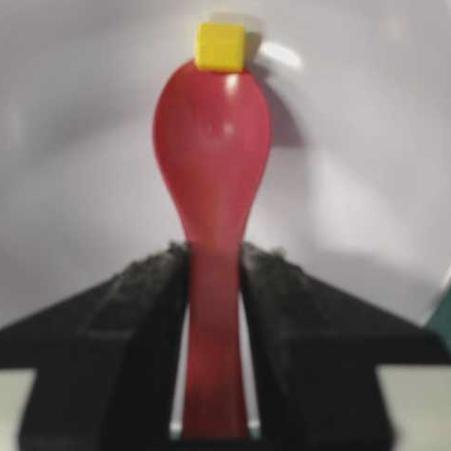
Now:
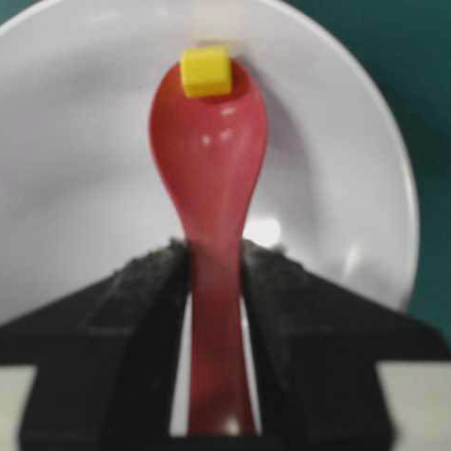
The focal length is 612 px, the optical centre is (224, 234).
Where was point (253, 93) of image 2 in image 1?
moved
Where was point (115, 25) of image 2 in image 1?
out of view
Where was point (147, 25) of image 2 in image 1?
out of view
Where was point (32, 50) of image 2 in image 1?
out of view
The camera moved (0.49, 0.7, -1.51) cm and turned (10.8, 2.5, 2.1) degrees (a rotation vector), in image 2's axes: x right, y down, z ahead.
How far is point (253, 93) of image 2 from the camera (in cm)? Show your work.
Same point in image 1: it moved, so can't triangulate
Depth by eye ≈ 19.2 cm
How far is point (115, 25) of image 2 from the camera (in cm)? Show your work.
Same point in image 1: out of view, so can't triangulate
Depth by eye ≈ 19.1 cm
